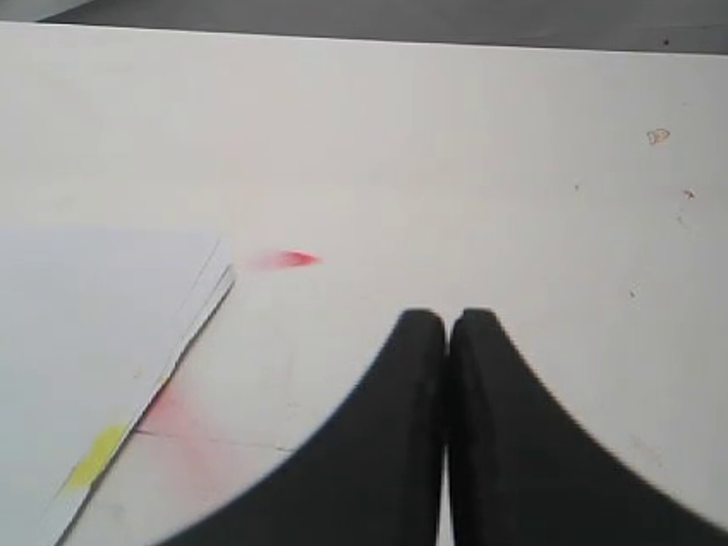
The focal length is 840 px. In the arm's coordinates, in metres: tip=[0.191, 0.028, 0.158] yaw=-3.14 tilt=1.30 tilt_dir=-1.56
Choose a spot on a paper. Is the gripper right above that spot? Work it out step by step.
Paper: at (36, 337)
Spot straight below the gripper: below the picture
Gap right in the picture ~ -0.192 m
Gap up in the picture ~ 0.208 m
Picture right, in the arm's axes = (cos(yaw), sin(yaw)) = (cos(-3.14), sin(-3.14)) = (-1.000, -0.002)
Picture up, in the arm's axes = (-sin(yaw), cos(yaw)) = (0.002, -1.000)
Move = gap right * picture right + gap up * picture up = -0.192 * (-1.000, -0.002) + 0.208 * (0.002, -1.000) = (0.192, -0.208) m
New position = tip + move = (0.191, 0.028) + (0.192, -0.208) = (0.383, -0.180) m
Distance to move = sqrt(0.192**2 + (-0.208)**2) = 0.283 m
Lined up (within 0.02 m)? 0.283 >= 0.02, so no
